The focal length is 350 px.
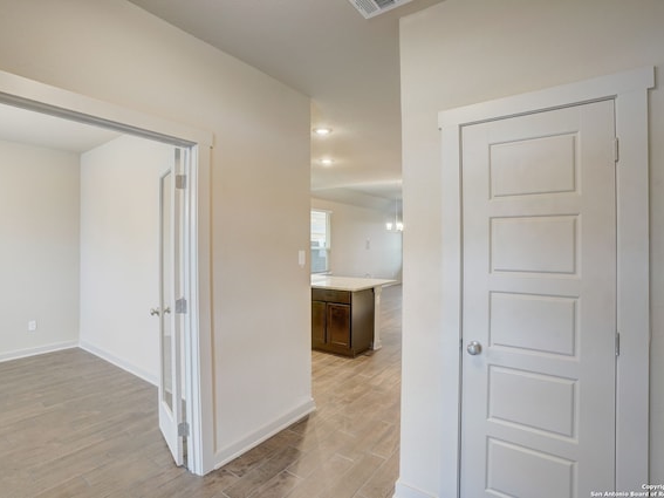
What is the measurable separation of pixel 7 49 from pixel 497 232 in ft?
7.50

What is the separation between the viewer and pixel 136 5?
5.94ft

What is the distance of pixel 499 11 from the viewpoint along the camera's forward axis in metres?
1.72

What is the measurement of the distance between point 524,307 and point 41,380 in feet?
15.2

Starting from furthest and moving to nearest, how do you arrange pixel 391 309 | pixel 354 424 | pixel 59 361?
pixel 391 309
pixel 59 361
pixel 354 424

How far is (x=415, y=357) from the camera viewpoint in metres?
1.94

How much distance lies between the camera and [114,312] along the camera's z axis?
4.19 m

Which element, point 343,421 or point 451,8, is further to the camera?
point 343,421

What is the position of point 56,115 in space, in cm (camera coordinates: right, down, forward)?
(-129, -62, 156)

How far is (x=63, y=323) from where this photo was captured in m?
4.69

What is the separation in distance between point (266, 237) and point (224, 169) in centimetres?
60

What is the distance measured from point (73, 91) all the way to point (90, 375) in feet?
11.3

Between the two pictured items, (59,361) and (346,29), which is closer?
(346,29)

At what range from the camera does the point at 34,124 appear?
363 centimetres

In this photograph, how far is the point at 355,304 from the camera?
450 centimetres

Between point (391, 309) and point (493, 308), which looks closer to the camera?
point (493, 308)

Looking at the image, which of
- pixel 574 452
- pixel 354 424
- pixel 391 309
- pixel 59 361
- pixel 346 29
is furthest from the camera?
pixel 391 309

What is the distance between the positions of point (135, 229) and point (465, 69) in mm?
3609

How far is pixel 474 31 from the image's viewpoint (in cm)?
177

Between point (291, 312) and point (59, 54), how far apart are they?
216cm

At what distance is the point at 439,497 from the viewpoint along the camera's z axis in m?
1.84

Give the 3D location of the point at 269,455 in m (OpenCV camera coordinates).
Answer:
(-0.44, 1.45, 2.42)

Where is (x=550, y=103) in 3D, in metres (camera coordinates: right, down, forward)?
(0.96, -0.64, 1.57)
